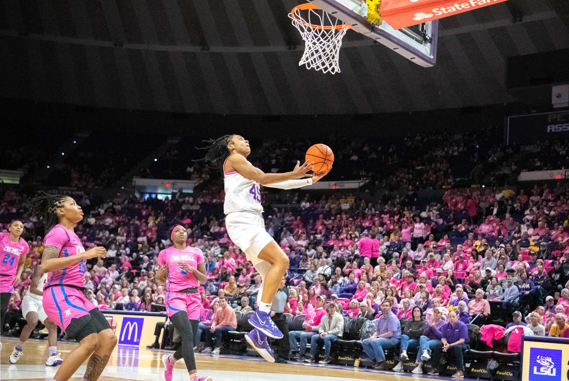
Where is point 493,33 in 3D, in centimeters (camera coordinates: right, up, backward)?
(742, 558, -2091)

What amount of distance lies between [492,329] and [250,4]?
51.8 feet

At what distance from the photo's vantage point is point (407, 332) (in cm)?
1088

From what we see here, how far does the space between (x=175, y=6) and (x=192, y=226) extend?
337 inches

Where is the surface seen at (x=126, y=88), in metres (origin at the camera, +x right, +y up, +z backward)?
(-7.34, 4.76, -27.44)

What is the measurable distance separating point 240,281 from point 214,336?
248 centimetres

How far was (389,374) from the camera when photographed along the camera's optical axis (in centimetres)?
1000

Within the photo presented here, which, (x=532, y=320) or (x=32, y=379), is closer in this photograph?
(x=32, y=379)

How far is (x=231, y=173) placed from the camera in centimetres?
562

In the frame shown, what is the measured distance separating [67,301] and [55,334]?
4407 mm

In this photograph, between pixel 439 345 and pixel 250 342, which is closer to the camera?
pixel 250 342

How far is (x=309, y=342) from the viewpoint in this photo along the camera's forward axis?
12086 millimetres

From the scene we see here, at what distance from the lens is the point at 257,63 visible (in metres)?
25.1

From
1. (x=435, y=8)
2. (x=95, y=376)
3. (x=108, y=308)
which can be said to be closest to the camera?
(x=95, y=376)

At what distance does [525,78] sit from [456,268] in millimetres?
9053

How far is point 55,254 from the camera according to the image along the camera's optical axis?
500cm

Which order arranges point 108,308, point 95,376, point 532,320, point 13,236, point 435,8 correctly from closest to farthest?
point 95,376 → point 435,8 → point 13,236 → point 532,320 → point 108,308

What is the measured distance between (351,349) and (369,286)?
5.76ft

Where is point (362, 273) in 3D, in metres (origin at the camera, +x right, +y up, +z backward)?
(1.77, -1.88, -13.31)

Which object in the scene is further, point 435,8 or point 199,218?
point 199,218

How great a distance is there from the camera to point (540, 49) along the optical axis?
20.8 meters

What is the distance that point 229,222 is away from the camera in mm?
5523

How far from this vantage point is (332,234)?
1830 centimetres
